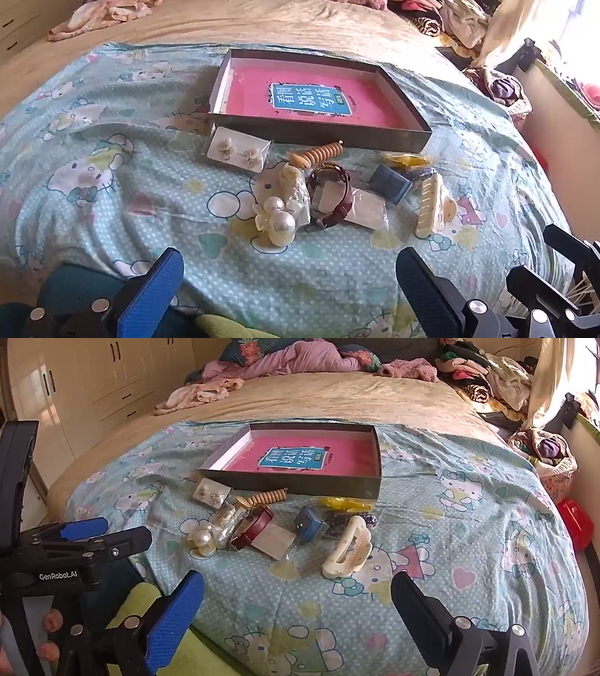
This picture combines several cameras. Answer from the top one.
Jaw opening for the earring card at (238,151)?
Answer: My estimate is 3.9 centimeters.
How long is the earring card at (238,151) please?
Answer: 6.6 centimeters end to end.
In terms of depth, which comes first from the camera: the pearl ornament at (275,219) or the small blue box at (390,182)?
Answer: The nearer one is the pearl ornament.
